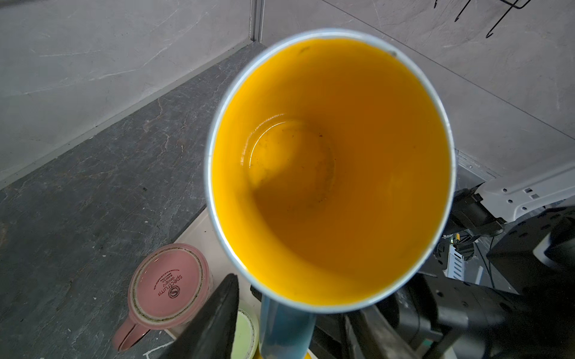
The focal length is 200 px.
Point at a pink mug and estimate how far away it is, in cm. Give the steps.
Pixel: (168, 290)
Endpoints: (141, 263), (170, 327)
Span in the image = sqrt((170 - 141)**2 + (327 - 263)**2) = 70 px
Real span ~ 7.6 cm
Distance from the camera = focal length * real span / span in the image = 200 * 7.6 / 70 = 21.7 cm
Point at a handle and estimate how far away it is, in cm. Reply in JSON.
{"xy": [292, 337], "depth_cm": 8.4}
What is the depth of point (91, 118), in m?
0.446
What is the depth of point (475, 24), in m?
0.473
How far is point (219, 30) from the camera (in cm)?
62.9
